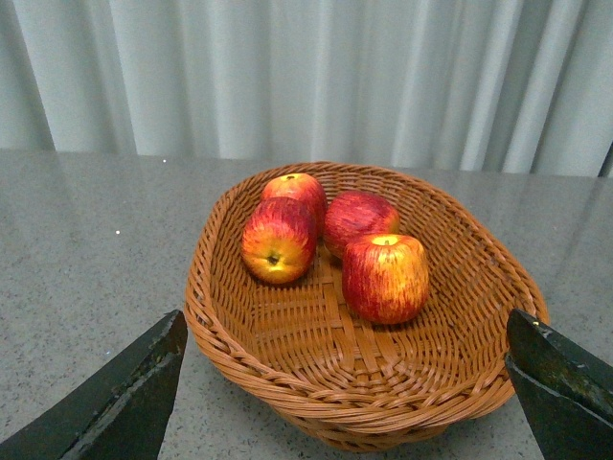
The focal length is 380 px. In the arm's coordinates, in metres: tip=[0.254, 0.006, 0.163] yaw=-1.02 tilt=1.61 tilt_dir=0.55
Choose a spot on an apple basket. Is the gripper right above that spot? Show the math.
Apple basket: pixel (362, 385)
Spot straight below the gripper: below the image
Gap right in the image ≈ 0.033 m
Gap up in the image ≈ 0.095 m
Image right, in the arm's axes = (cos(yaw), sin(yaw)) = (cos(-1.02), sin(-1.02)) = (0.523, -0.852)
Image up, in the arm's axes = (-sin(yaw), cos(yaw)) = (0.852, 0.523)
Move = gap right × image right + gap up × image up = 0.033 × (0.523, -0.852) + 0.095 × (0.852, 0.523) = (0.098, 0.022) m
New position = tip + move = (0.254, 0.006) + (0.098, 0.022) = (0.352, 0.028) m
Length of the move = √(0.098² + 0.022²) = 0.100 m
Lined up (within 0.02 m)? 0.100 ≥ 0.02, so no
